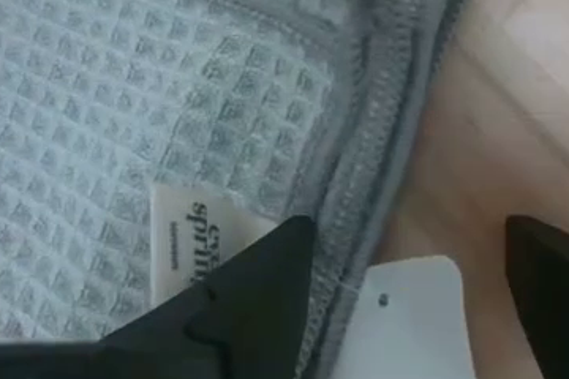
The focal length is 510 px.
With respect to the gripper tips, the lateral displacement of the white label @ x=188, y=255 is 4.5 centimetres left.
